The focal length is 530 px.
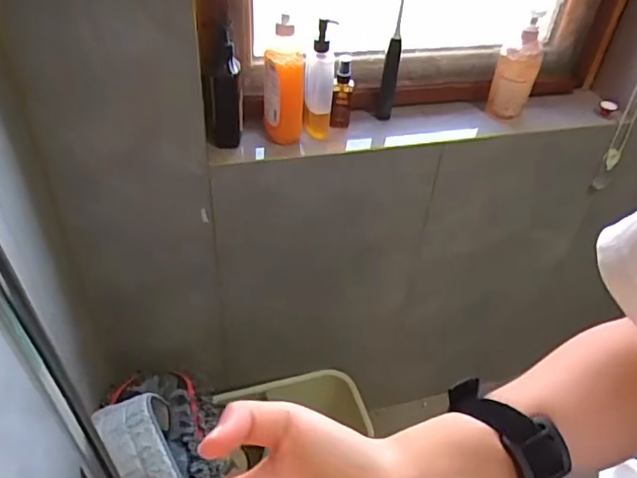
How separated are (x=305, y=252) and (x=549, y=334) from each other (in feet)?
2.457

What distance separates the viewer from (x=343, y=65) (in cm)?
96.2

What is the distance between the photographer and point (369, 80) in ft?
3.431

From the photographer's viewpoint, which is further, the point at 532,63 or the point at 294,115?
the point at 532,63

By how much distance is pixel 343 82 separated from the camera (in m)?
0.969

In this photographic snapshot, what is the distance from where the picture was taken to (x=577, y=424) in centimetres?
31.5

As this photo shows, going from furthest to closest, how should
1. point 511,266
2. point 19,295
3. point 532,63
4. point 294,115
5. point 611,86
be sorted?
point 511,266 → point 611,86 → point 532,63 → point 294,115 → point 19,295

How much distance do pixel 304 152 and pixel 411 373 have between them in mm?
823

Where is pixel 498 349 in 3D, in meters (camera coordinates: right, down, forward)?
(0.514, 0.316, 1.513)

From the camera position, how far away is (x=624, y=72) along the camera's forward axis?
117.0 cm

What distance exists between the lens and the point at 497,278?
1386 millimetres

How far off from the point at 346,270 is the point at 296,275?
12.6 centimetres

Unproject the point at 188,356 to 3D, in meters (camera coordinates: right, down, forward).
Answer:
(-0.326, 0.295, 1.336)

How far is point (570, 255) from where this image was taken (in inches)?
53.28

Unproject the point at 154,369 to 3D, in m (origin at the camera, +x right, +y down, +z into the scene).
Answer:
(-0.397, 0.316, 1.295)

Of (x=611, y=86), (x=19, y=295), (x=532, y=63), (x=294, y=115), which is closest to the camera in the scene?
(x=19, y=295)

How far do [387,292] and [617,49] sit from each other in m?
0.758

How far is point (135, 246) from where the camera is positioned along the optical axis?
1.061 meters

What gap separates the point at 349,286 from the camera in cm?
136.8

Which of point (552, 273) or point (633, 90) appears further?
point (552, 273)

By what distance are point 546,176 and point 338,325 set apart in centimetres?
63.8

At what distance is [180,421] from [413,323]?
2.343 ft
